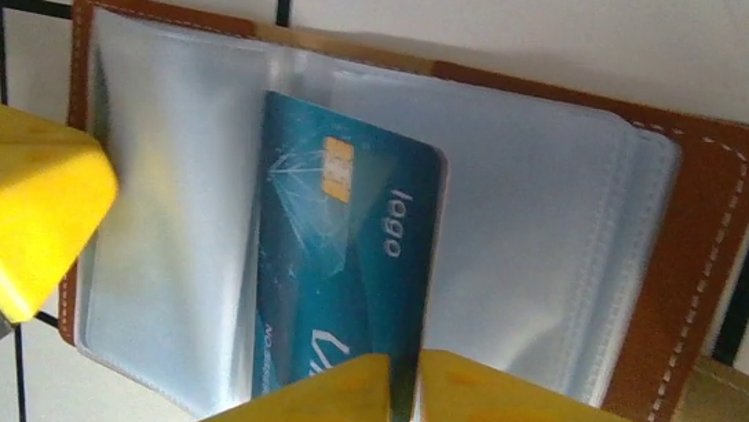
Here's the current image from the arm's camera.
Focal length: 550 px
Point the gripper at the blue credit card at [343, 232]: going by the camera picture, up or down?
Up.

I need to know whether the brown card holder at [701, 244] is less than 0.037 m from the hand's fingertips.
No.

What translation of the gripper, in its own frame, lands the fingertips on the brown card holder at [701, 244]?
Right by 0.049 m, up by 0.023 m, forward by 0.007 m.

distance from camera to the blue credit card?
0.101 m.

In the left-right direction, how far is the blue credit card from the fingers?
Left by 0.011 m.

